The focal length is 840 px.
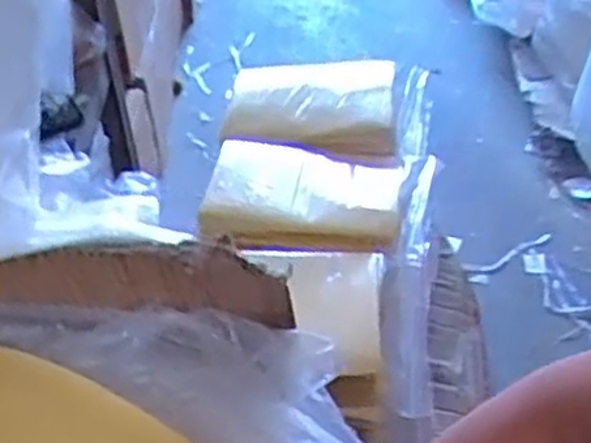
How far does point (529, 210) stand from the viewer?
1.455 m

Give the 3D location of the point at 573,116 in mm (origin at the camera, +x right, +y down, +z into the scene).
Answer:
(500, -189, 1542)

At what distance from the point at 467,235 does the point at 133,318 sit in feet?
3.011

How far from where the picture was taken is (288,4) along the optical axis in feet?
6.947

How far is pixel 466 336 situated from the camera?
106.5cm

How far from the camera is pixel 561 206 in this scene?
145.6 centimetres

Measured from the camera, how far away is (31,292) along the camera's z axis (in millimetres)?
579

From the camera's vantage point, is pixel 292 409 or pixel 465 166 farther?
pixel 465 166

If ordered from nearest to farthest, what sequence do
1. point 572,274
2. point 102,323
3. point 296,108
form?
point 102,323 < point 296,108 < point 572,274

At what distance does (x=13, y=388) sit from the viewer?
56.1 centimetres

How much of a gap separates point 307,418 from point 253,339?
0.064m

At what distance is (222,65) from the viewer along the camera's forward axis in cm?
186.7

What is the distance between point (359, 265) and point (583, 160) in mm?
825

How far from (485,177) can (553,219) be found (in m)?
0.142

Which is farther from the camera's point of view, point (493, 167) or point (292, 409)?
point (493, 167)

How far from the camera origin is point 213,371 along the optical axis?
0.571 metres

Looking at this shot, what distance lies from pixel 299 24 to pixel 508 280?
972mm

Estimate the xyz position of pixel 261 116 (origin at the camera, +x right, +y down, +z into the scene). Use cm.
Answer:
(-4.1, -12.6, 101.4)

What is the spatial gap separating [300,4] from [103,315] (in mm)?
1646

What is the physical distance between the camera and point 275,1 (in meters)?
2.113

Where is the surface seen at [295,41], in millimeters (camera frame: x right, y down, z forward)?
(0, -448, 2093)

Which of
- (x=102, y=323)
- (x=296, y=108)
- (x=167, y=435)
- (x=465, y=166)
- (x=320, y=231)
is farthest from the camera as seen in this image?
(x=465, y=166)

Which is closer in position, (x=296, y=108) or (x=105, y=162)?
(x=105, y=162)
